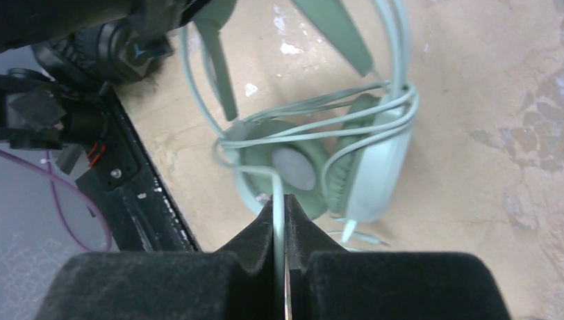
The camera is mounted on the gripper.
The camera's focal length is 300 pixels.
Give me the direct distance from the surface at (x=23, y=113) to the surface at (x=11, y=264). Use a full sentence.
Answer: Taking depth into account, the surface at (x=23, y=113) and the surface at (x=11, y=264) are 348 mm apart.
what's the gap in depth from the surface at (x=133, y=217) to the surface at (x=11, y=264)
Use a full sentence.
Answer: The surface at (x=11, y=264) sits deeper in the scene than the surface at (x=133, y=217), by 68 mm.
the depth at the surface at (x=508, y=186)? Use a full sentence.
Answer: The camera sees the surface at (x=508, y=186) at a depth of 317 mm.
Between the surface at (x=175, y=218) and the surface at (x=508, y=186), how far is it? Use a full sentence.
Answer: The Euclidean distance from the surface at (x=508, y=186) to the surface at (x=175, y=218) measures 413 mm.
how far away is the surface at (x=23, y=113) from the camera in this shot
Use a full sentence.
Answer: Seen from the camera, the surface at (x=23, y=113) lies at a depth of 324 mm.
